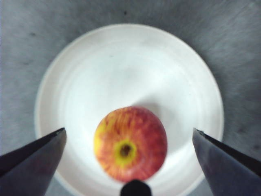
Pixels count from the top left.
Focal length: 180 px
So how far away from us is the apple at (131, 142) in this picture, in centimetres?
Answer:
15.8 cm
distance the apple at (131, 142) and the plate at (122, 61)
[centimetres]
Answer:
10.2 cm
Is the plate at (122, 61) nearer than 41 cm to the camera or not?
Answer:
Yes
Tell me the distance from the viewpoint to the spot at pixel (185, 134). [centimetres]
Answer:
20.6 cm
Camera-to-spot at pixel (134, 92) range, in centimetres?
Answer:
21.8 cm
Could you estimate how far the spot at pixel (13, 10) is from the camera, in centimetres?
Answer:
24.0 cm
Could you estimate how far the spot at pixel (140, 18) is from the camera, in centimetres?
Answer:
22.1 cm
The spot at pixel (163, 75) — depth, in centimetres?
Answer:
21.0 cm
